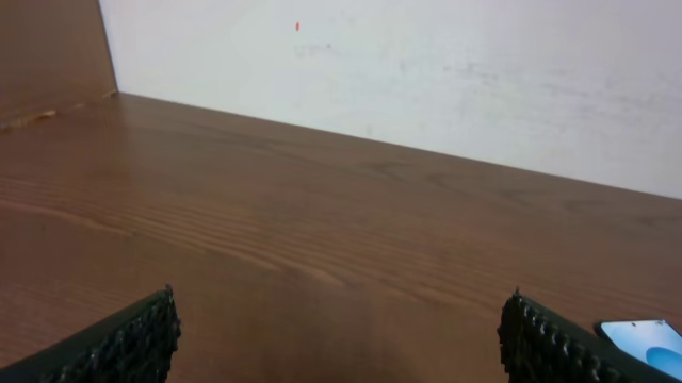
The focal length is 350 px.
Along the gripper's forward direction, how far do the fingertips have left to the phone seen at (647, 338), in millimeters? Approx. 143 millimeters.
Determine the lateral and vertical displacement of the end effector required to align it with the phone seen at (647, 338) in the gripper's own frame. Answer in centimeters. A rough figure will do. Shift 27 centimeters to the right and 18 centimeters down.
